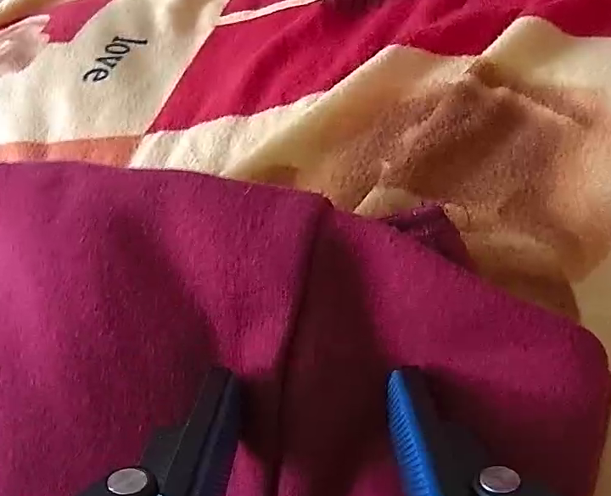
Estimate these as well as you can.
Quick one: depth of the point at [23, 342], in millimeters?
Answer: 130
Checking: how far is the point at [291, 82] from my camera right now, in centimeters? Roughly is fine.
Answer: 24
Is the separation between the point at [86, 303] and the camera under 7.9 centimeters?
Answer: No
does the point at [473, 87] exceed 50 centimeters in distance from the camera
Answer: No
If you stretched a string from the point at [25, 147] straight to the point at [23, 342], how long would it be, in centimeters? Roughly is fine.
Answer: 17
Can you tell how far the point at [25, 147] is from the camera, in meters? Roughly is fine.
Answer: 0.26
